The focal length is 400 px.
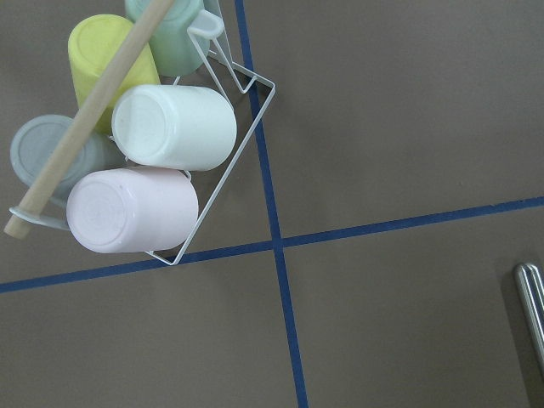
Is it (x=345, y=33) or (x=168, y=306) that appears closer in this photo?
(x=168, y=306)

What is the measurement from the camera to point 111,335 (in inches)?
16.30

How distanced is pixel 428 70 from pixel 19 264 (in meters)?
0.50

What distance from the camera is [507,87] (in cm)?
44.0

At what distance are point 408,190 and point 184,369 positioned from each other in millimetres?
302

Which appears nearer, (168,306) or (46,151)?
(46,151)

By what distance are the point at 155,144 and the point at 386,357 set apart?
30.6 centimetres

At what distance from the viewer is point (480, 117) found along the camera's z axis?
0.44 metres

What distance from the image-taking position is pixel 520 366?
397 mm

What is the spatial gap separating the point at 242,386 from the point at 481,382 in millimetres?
241

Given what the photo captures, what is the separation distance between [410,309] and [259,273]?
0.526 ft

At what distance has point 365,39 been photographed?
454 mm

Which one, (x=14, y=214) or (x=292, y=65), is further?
(x=292, y=65)

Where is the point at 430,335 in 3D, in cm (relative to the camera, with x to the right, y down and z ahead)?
(16.2, 13.2, 40.4)

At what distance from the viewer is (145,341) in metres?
0.41

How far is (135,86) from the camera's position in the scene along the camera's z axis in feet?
0.97

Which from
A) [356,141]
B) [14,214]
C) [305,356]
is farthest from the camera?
[356,141]

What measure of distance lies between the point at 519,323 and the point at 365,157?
9.15 inches

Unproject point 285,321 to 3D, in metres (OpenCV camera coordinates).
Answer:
(0.013, 0.120, 0.411)

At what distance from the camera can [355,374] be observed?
40.1 centimetres

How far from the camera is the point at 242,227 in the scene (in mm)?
427

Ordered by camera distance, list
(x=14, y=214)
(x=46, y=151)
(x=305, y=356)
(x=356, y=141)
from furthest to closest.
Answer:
1. (x=356, y=141)
2. (x=305, y=356)
3. (x=46, y=151)
4. (x=14, y=214)

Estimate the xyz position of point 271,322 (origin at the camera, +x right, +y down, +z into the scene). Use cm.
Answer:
(-0.1, 12.1, 41.1)
